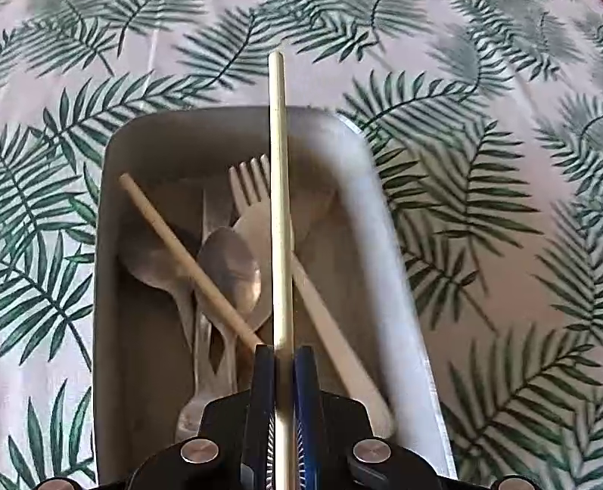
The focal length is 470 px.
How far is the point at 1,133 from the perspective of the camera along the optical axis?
0.832ft

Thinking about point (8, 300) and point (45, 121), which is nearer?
point (8, 300)

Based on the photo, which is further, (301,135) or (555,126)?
(555,126)

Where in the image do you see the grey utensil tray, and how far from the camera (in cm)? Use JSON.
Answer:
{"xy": [391, 244], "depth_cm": 19.2}

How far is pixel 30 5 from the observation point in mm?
328

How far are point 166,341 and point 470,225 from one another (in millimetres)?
188

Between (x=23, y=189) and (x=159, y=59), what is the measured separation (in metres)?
0.137

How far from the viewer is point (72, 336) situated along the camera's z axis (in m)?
0.201

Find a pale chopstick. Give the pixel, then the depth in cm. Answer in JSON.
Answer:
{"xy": [279, 200], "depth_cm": 14.7}

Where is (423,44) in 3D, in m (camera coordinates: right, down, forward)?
(0.106, -0.173, 0.366)

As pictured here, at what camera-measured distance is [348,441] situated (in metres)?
0.086

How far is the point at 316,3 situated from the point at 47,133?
9.93 inches

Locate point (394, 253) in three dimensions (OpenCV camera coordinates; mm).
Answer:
(38, 4, 189)

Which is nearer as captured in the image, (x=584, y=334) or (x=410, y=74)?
(x=584, y=334)

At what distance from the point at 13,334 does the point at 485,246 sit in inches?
10.47

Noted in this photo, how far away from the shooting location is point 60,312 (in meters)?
0.205

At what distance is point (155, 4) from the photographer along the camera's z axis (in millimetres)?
342

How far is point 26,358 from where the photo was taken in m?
0.190

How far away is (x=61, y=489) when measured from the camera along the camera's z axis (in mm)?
67
